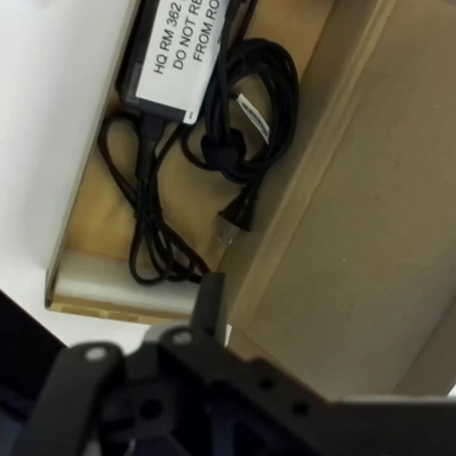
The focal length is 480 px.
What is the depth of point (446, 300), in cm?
27.1
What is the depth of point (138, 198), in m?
0.30
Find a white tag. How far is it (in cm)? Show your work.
Position in the image: (180, 57)
Opposite edges: (148, 47), (215, 64)
Size in pixels = sqrt((215 - 148)^2 + (64 - 47)^2) = 69 px
Physical size: about 3.5 cm
Depth = focal length * physical size / size in pixels = 480 * 3.5 / 69 = 24.3 cm
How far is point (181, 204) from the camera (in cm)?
32.9
